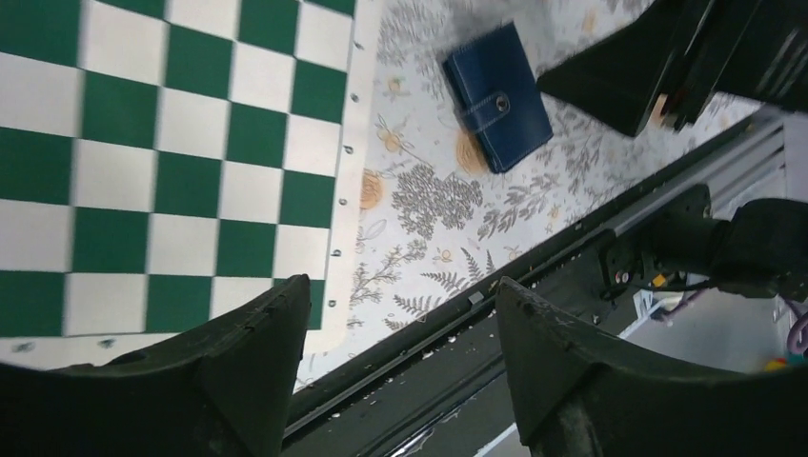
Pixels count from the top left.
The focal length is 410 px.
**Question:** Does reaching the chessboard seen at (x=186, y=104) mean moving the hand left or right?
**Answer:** Left

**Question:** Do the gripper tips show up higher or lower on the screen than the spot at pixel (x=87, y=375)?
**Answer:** Higher

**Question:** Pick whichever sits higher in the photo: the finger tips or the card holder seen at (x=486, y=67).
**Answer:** The card holder seen at (x=486, y=67)

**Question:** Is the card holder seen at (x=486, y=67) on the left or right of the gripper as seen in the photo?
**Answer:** Right

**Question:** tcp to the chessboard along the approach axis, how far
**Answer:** 13.3 centimetres

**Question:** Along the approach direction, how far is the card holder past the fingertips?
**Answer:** 22.3 centimetres

